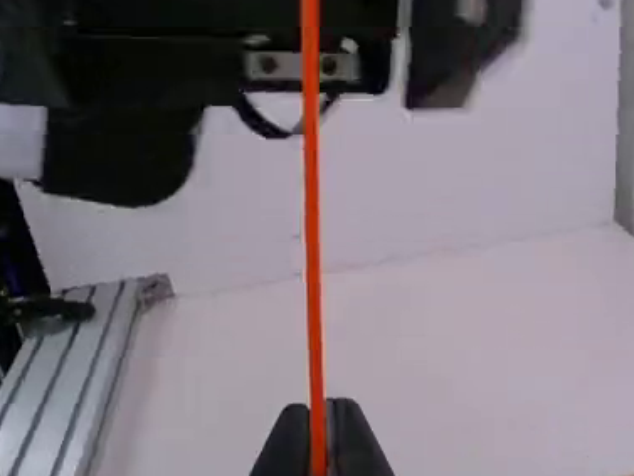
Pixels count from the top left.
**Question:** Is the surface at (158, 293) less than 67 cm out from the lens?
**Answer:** nope

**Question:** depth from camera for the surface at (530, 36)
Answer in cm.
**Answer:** 77.8 cm

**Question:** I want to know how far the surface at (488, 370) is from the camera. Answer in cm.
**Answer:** 68.6 cm

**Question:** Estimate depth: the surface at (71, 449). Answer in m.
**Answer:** 0.618 m

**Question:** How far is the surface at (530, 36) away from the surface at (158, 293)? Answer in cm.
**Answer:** 57.5 cm

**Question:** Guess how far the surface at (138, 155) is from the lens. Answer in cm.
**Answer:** 27.8 cm

